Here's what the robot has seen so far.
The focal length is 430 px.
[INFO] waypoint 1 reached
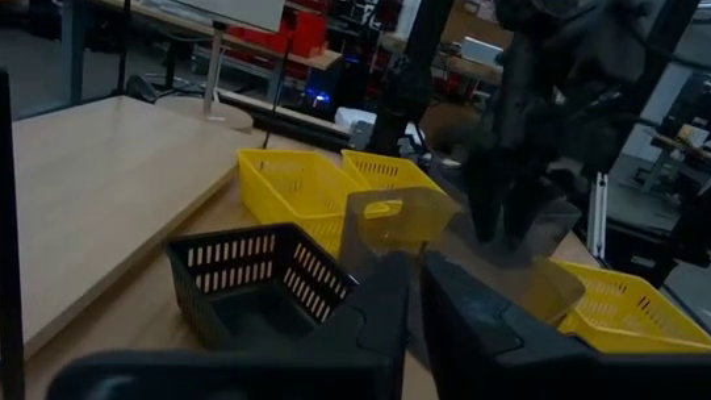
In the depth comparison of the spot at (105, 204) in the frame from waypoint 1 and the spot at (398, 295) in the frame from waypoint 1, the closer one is the spot at (398, 295) in the frame from waypoint 1.
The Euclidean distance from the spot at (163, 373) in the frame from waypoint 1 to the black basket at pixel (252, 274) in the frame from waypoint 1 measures 0.360m.
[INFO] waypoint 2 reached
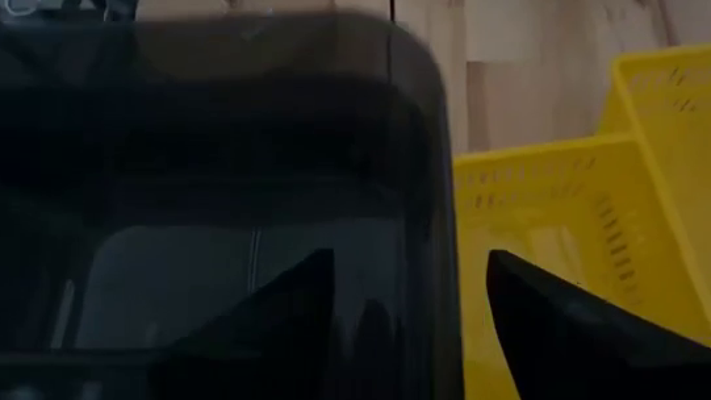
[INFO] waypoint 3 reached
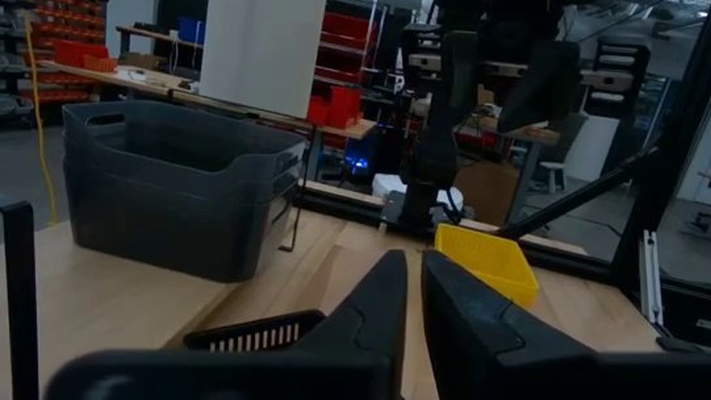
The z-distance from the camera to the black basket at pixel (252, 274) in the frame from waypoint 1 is 0.382m.
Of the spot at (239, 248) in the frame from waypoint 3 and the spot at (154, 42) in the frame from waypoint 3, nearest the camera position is the spot at (239, 248) in the frame from waypoint 3.
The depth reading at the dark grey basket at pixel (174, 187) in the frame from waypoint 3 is 0.381m.
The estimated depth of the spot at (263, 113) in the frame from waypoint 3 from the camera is 0.595m.
